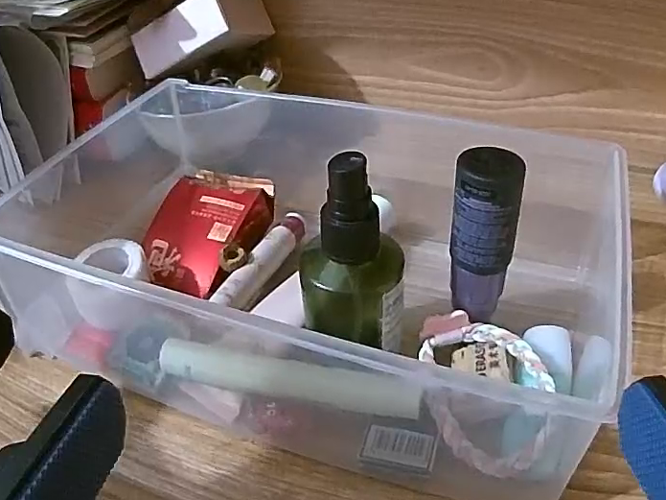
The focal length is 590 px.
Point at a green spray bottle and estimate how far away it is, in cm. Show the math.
Pixel: (353, 268)
Endpoints: (305, 248), (402, 252)
Size in pixels = √((402 - 305)² + (252 - 248)²) = 97 px
Physical size ≈ 3.7 cm
Distance from the camera = focal length × physical size / size in pixels = 590 × 3.7 / 97 = 22.5 cm
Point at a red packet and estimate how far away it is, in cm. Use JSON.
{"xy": [201, 234], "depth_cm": 29.7}
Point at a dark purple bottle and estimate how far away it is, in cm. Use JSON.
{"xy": [481, 220], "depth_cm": 21.3}
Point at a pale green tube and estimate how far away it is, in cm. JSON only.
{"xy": [283, 373], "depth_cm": 18.3}
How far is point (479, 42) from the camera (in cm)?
38.0
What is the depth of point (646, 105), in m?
0.36
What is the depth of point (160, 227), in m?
0.31
